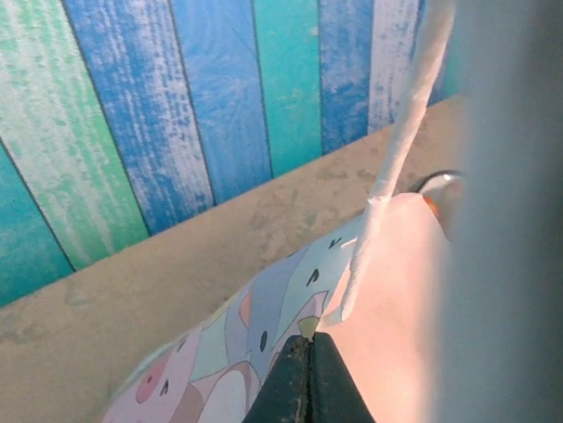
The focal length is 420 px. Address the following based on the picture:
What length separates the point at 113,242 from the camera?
52.5 centimetres

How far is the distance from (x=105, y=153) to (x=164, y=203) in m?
0.10

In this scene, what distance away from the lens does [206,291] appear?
462mm

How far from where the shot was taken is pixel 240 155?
0.57 m

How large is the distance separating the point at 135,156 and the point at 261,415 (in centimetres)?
46.6

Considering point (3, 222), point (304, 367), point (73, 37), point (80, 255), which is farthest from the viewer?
point (80, 255)

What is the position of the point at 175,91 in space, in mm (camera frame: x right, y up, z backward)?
(-117, 134, -478)

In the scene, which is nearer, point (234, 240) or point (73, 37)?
point (73, 37)

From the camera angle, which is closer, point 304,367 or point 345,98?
point 304,367

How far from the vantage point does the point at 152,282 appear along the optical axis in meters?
0.48

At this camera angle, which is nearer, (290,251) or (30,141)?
(30,141)

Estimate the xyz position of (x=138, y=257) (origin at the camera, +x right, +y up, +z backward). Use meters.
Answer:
(-0.168, -0.054, -0.507)

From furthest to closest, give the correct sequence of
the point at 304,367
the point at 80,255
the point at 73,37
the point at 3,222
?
the point at 80,255
the point at 3,222
the point at 73,37
the point at 304,367

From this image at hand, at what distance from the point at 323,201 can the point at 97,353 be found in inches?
12.27

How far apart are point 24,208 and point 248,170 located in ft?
0.88

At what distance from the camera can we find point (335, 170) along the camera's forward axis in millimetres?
609

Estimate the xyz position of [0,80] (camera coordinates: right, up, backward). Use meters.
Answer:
(-0.247, 0.115, -0.383)

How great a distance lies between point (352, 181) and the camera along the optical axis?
58.9 cm

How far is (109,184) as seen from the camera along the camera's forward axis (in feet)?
1.60

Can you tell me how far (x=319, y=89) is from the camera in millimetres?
594

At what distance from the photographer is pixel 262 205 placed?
1.845 feet

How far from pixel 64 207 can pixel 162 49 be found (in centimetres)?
20.1

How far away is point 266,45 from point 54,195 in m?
0.29
